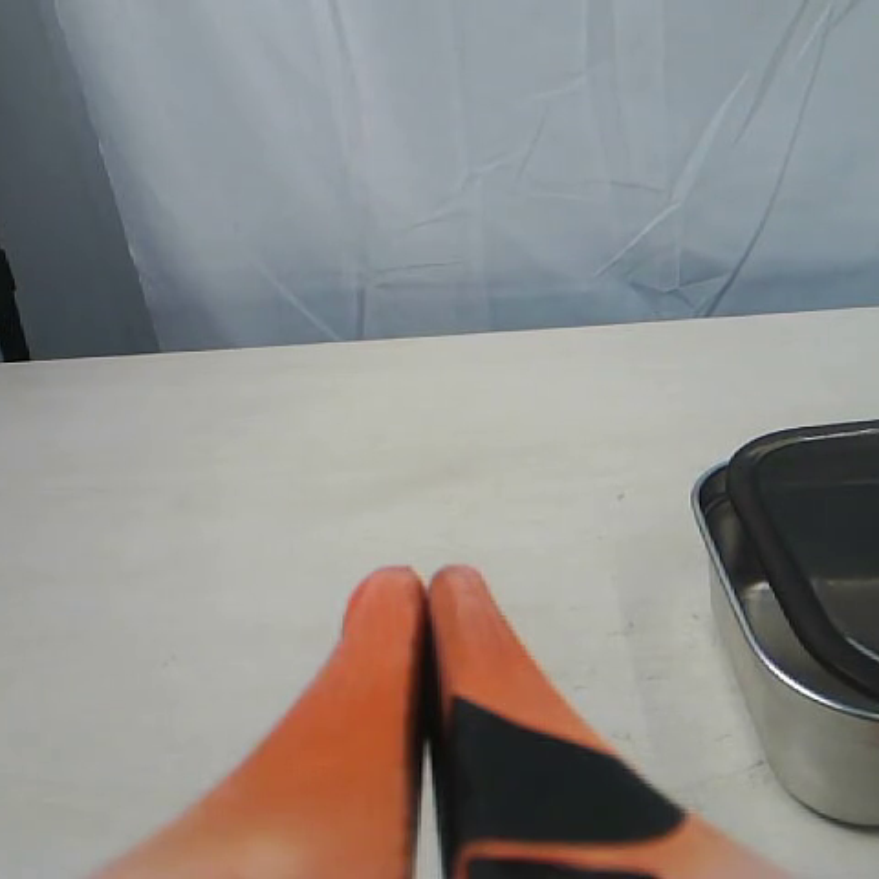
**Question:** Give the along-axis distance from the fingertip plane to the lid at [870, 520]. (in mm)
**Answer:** 256 millimeters

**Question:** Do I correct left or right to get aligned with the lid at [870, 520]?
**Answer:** right

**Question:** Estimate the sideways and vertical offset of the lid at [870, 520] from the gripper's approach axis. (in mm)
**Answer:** right: 199 millimeters, down: 119 millimeters

